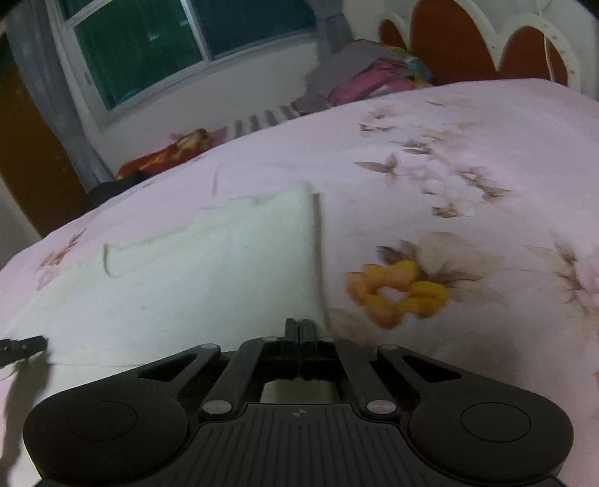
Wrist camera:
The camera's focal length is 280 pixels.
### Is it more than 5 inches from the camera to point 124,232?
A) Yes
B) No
A

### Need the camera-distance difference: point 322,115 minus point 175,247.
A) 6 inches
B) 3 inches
A

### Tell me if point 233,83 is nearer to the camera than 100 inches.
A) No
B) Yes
B

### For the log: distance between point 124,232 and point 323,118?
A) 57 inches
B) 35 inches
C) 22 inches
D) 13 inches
D

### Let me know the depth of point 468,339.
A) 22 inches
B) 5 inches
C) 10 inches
B

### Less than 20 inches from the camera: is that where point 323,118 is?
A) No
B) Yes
B

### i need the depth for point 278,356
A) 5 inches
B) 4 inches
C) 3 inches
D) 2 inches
B

